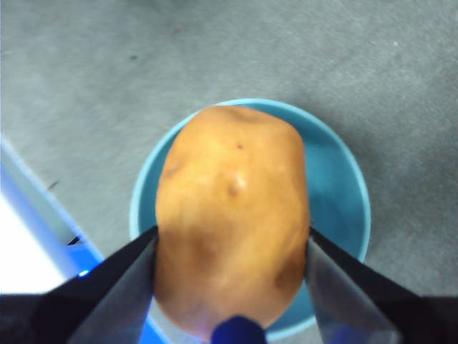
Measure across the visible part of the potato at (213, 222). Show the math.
Physical size ≈ 5.2 cm
Opposite edges: (156, 222), (308, 224)
Apparent size = √((308 - 156)² + (224 - 222)²) = 152 px
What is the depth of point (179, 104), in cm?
22.9
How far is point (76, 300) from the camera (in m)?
0.07
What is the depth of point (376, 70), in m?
0.22
